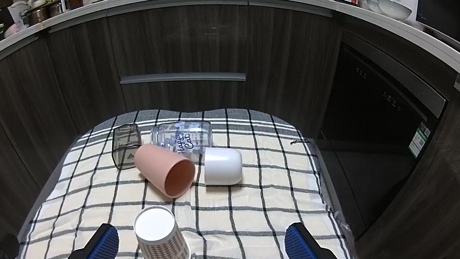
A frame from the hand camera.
the white cup near [223, 164] observed depth (meters) ... 0.38
grip width for the white cup near [223, 164] (meters) ... 0.06
